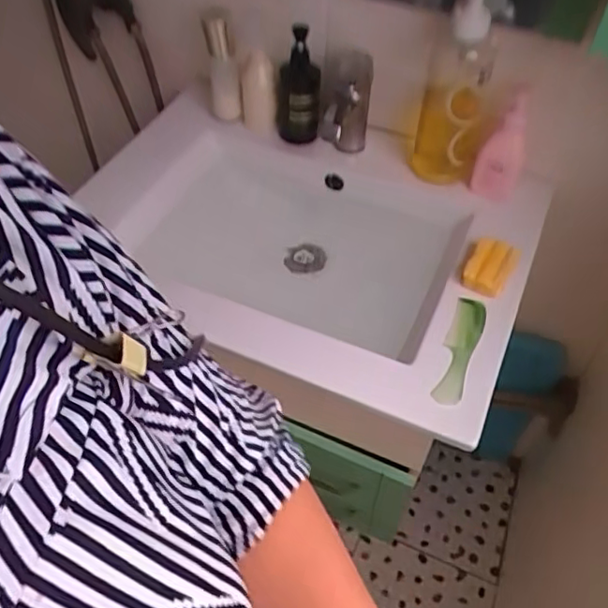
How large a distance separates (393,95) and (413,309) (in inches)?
13.88

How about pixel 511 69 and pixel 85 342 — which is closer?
pixel 85 342

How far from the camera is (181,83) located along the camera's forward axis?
93.3cm

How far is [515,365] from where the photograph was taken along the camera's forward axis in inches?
43.38

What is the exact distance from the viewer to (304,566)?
33.5cm

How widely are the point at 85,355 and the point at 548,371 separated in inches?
40.62

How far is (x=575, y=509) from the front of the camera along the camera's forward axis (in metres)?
1.30

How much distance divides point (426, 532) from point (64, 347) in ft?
4.17

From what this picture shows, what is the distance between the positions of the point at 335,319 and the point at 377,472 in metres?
0.35

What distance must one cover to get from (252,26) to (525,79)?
0.34 m

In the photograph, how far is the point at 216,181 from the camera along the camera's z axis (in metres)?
0.99

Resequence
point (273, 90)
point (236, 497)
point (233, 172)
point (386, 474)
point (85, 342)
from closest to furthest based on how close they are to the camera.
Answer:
point (85, 342) → point (236, 497) → point (386, 474) → point (273, 90) → point (233, 172)

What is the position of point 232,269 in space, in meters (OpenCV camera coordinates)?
(-0.125, -0.061, 1.075)

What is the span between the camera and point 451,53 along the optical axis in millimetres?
700

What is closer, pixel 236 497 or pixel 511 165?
pixel 236 497

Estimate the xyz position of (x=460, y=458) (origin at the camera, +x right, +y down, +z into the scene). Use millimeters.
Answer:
(369, 365, 1426)

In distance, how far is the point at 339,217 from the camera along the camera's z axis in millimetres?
878

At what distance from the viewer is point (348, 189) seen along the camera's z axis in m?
0.89

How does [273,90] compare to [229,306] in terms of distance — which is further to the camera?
[273,90]

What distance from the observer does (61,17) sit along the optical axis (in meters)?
0.93

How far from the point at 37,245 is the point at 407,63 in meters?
0.65

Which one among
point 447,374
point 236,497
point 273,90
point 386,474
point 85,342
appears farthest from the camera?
point 273,90

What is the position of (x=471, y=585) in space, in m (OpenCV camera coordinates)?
(0.349, 0.585, 1.256)
